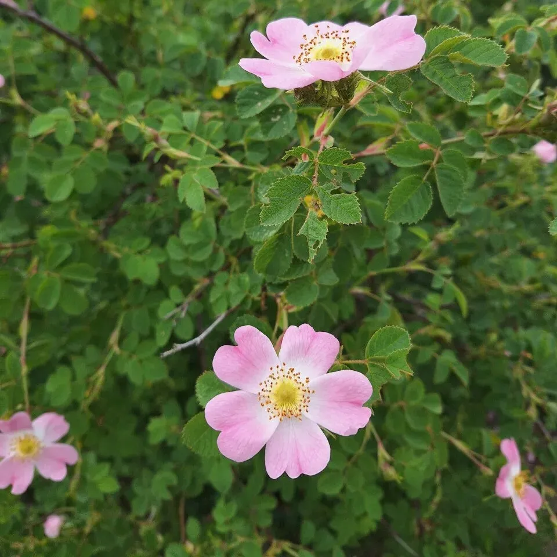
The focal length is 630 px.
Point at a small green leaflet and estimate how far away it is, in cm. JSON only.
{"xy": [284, 199], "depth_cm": 15.1}
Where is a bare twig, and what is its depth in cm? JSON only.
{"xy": [197, 338], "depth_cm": 16.8}
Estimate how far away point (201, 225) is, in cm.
21.7
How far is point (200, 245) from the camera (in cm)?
21.7
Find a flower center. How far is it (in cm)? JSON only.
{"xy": [326, 47], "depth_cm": 16.5}
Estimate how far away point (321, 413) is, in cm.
16.0
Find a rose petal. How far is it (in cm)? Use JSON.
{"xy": [277, 74], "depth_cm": 15.0}
